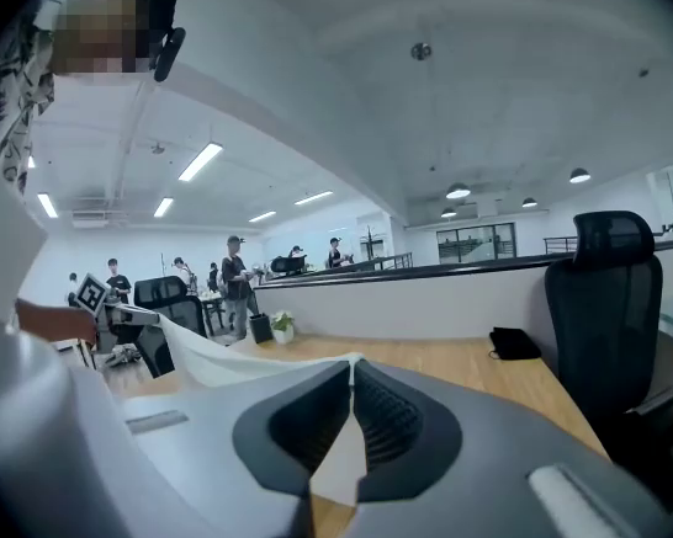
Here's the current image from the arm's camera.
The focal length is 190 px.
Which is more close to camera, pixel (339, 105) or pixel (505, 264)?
Pixel (505, 264).

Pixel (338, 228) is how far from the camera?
About 5.70 m.

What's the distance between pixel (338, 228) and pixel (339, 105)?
About 3.89 m.

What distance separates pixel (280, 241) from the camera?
About 6.43 m.

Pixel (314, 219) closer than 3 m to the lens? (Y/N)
N.

